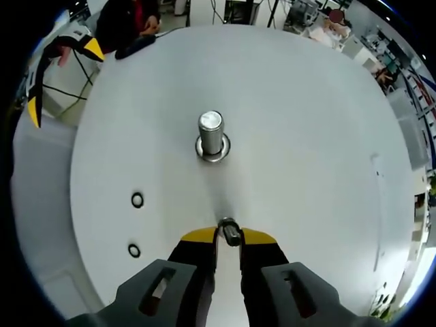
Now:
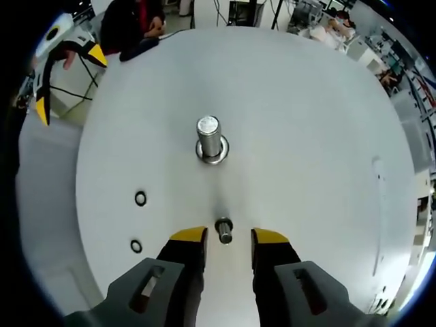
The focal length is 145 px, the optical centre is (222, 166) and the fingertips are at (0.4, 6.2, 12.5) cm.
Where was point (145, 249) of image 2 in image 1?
[143, 253]
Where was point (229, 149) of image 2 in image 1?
[230, 147]
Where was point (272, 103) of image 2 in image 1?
[273, 100]
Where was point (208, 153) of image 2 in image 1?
[209, 151]
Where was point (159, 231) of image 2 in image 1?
[157, 234]
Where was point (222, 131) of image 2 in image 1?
[225, 127]
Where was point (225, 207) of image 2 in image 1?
[227, 207]
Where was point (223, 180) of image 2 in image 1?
[224, 180]
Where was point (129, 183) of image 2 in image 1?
[125, 184]
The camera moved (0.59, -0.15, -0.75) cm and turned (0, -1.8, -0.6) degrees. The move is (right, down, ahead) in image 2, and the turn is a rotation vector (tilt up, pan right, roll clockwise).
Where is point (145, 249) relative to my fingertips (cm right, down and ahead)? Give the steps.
Same point in image 1: (143, 253)
Lens distortion: too large to triangulate
Estimated depth ≈ 13.9 cm
Right of the camera ≈ -9.5 cm
Down from the camera ≈ 10.2 cm
From the fingertips = (right, down, depth) − fingertips = (-9.5, 10.2, 13.9) − (0.4, 6.2, 12.5) = (-9.9, 4.0, 1.4) cm
Would closing now pinch that exact spot? no
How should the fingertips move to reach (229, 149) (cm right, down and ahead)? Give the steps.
Same point in image 1: (230, 147)
Lens distortion: small
Corrected for the turn = (230, 147) rotated by (0, 1.8, 0.6) degrees = (235, 147)
Shift in x = 235 − 229 = 6 px, too small to triangulate
Estimated depth ≈ 16.0 cm
Right of the camera = (x − centre x) × depth / focal length = (229 − 222) × 16.0 / 145 = 0.8 cm
Down from the camera = (y − centre y) × depth / focal length = (149 − 166) × 16.0 / 145 = -1.9 cm
From the fingertips = (right, down, depth) − fingertips = (0.8, -1.9, 16.0) − (0.4, 6.2, 12.5) = (0.4, -8.1, 3.5) cm
Would closing now pinch that exact spot? no
